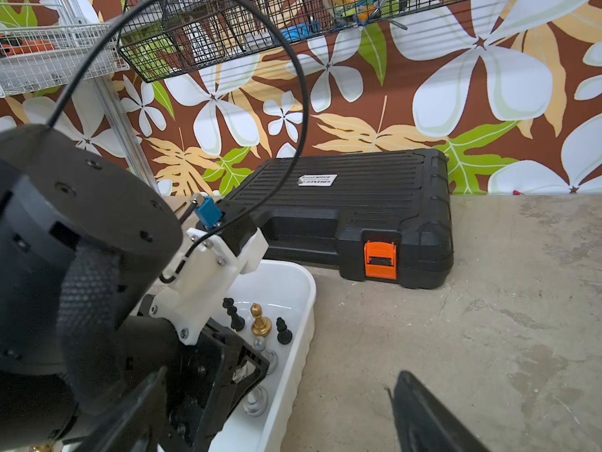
Q: Looking down the gripper's axis, how far ahead of the tips is the gold pawn seen at (261, 326)? Give it in centimetres. Roughly is fine. Spell it out.
A: nineteen centimetres
Q: can u tell if the gold pawn seen at (261, 326) is left or right of gripper
A: left
Q: The distance from the gripper fingertips to the black toolcase is what? Give it in centimetres. Roughly is fine. Spell it out.
A: twenty-eight centimetres
